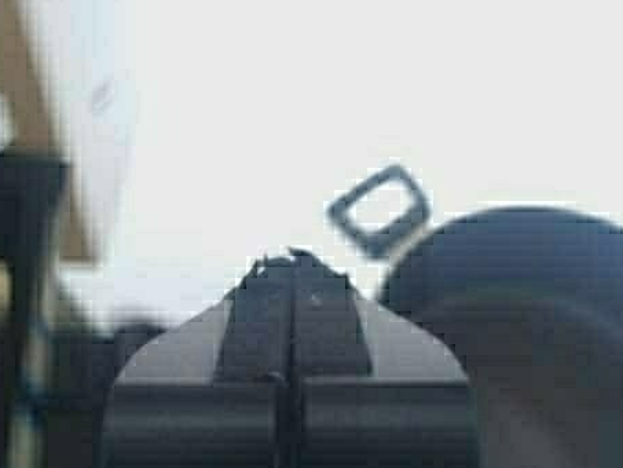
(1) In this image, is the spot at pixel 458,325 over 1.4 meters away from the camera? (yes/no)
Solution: No.
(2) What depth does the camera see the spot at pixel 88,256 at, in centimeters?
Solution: About 63.5 centimeters.
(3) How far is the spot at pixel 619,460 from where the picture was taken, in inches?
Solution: 22.1 inches.
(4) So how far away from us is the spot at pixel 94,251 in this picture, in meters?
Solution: That's 0.638 meters.
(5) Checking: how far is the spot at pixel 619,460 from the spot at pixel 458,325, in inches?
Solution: 5.4 inches
